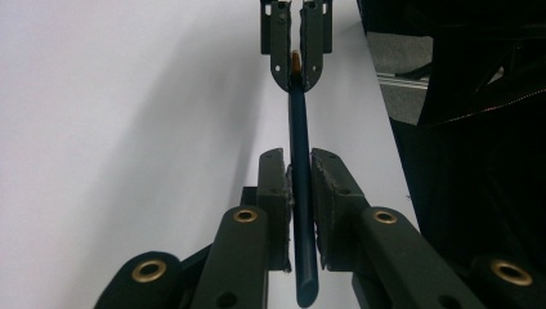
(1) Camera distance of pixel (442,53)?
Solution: 36.6 cm
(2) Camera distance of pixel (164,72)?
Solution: 26.8 cm
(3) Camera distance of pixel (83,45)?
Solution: 28.6 cm
